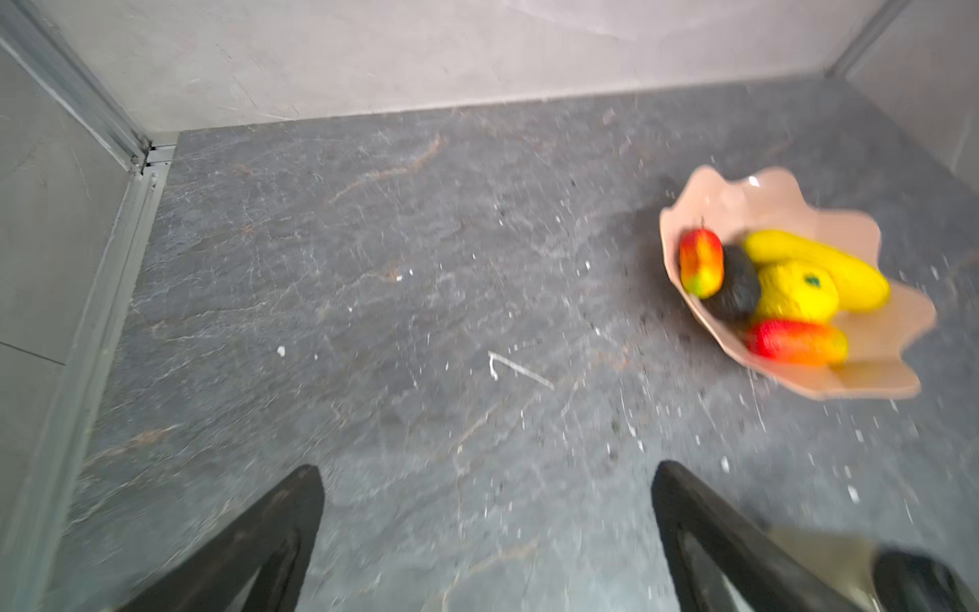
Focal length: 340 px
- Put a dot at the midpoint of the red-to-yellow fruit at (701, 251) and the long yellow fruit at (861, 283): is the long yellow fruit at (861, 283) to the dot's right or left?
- right
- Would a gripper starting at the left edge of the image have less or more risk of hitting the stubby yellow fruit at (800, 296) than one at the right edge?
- less
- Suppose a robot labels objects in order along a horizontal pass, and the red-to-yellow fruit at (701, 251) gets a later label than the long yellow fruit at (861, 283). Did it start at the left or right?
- right
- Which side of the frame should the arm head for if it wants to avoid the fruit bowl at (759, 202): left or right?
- left
